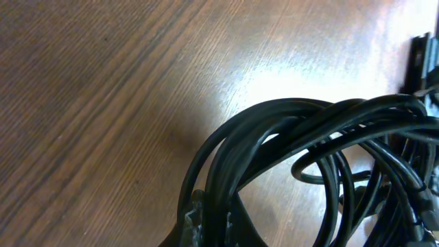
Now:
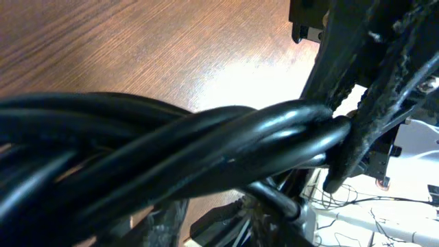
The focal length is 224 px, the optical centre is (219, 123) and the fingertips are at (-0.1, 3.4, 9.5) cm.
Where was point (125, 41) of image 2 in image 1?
[213, 54]
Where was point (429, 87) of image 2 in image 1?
out of view
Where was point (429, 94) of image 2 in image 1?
out of view
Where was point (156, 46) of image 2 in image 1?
[248, 51]
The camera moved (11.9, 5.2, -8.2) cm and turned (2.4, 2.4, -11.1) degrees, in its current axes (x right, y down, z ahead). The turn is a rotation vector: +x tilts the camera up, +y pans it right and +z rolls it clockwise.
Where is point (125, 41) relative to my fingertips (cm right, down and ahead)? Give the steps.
Match in image 1: (213, 54)
Lens distortion: small
Corrected for the turn = (213, 54) rotated by (-2.4, -2.4, 11.1) degrees = (216, 63)
Disparity in x = 216 - 125 = 91 px
Pixels from centre = 216 - 219 = -3 px
Depth = (focal length × move right - pixels from centre × move ahead) / disparity = (224 × 11.9 - (-3) × (-8.2)) / 91 = (2665.6 - 24.6) / 91 = 2641 / 91 = 29.0 cm
Right of the camera ≈ -12.4 cm
Down from the camera ≈ -10.8 cm
From the fingertips = (right, down, depth) - fingertips = (-12.4, -10.8, 29.0) - (-0.1, 3.4, 9.5) = (-12.3, -14.2, 19.5) cm
If I closed now, would that point be between the fingertips? no
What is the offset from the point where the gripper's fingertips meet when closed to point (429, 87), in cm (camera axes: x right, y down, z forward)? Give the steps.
Match in image 1: out of view, so can't triangulate
Depth ≈ 8.6 cm
Right of the camera = (x - centre x) × depth / focal length = (429 - 219) × 8.6 / 224 = 8.1 cm
Down from the camera = (y - centre y) × depth / focal length = (87 - 123) × 8.6 / 224 = -1.4 cm
From the fingertips = (right, down, depth) - fingertips = (8.1, -1.4, 8.6) - (-0.1, 3.4, 9.5) = (8.2, -4.8, -0.9) cm
If I closed now, would that point be between the fingertips? no
